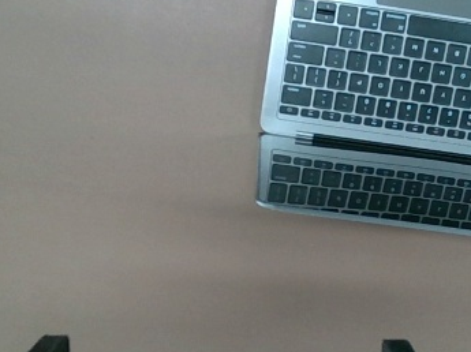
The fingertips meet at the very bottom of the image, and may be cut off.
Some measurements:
Which side of the fingers is the laptop located at (x=445, y=37) on, and how far over?

right 0.170 meters

How far is the laptop located at (x=445, y=37) beyond where the jaws currently end, along the gripper axis?

0.306 meters

